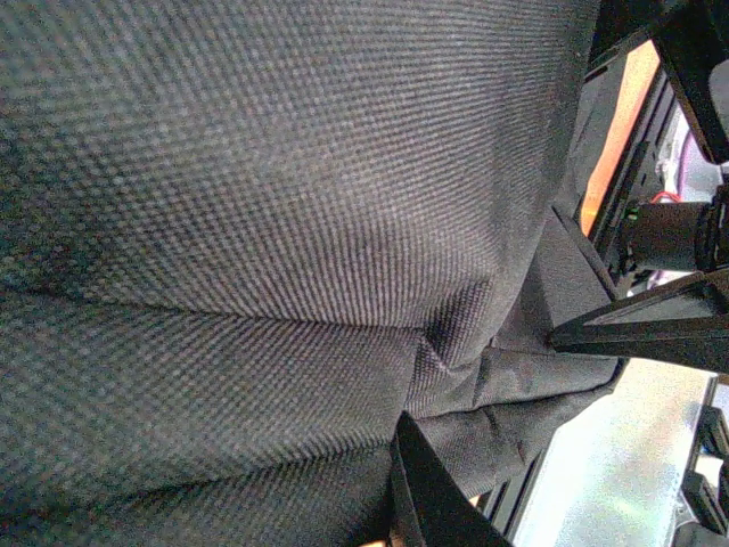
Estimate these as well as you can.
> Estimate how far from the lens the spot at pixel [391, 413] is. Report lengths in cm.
7.6 centimetres
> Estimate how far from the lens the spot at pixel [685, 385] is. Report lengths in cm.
63.5 centimetres
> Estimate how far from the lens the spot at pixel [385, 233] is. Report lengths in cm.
6.5 centimetres
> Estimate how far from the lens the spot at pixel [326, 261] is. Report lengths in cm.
6.2 centimetres
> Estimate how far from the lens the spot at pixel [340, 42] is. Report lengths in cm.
5.1 centimetres
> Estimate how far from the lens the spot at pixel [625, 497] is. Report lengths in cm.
50.9 centimetres
